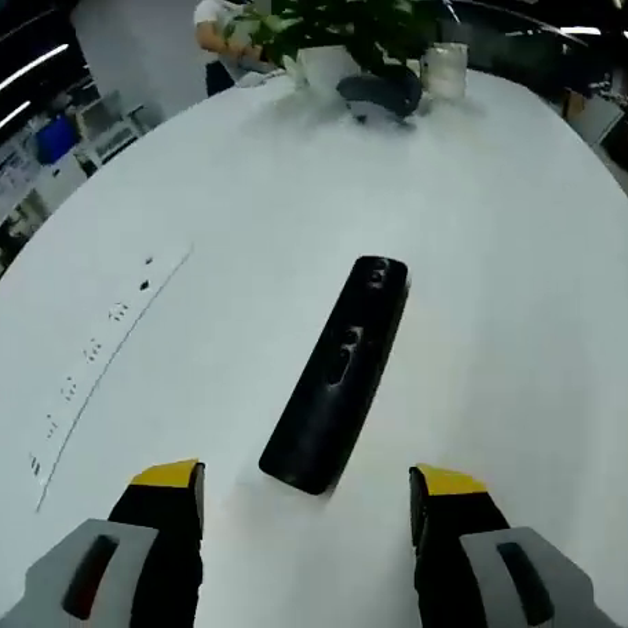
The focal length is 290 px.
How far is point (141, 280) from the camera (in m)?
0.24
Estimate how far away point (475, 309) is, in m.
0.18
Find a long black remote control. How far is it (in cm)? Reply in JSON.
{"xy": [318, 427], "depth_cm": 14.0}
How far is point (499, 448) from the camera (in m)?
0.13
